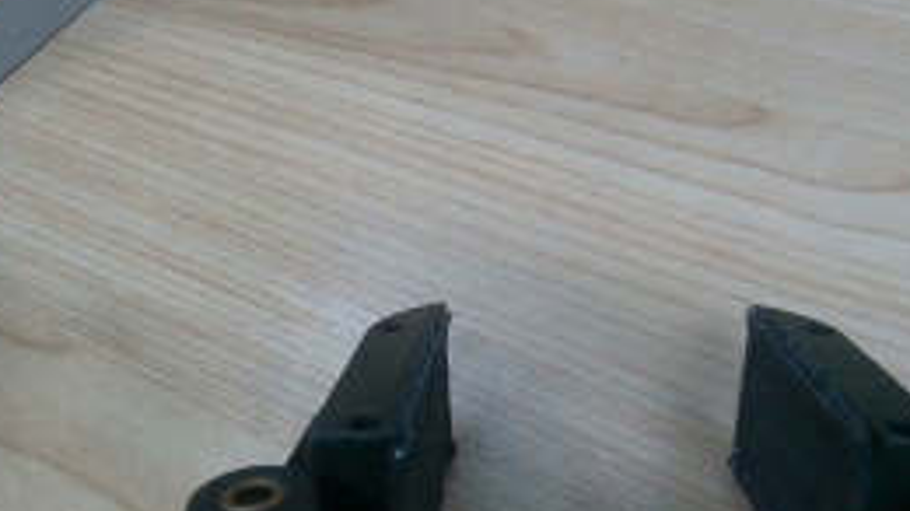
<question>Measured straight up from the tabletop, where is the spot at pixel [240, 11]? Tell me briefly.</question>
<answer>Relative to the tabletop, the height of the spot at pixel [240, 11] is 0 millimeters.</answer>
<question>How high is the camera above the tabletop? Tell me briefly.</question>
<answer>The lens's height over the tabletop is 105 millimeters.</answer>
